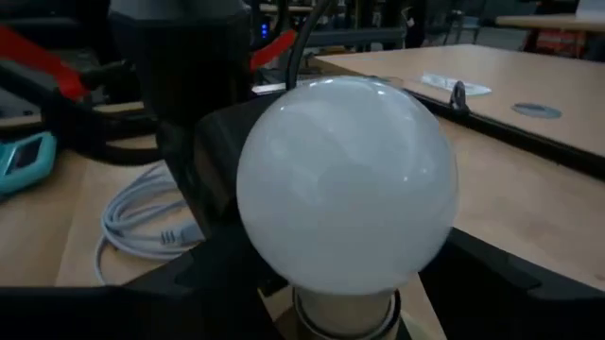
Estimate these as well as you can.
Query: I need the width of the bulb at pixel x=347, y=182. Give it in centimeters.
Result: 5.4
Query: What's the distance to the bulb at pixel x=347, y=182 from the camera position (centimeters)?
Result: 6.7
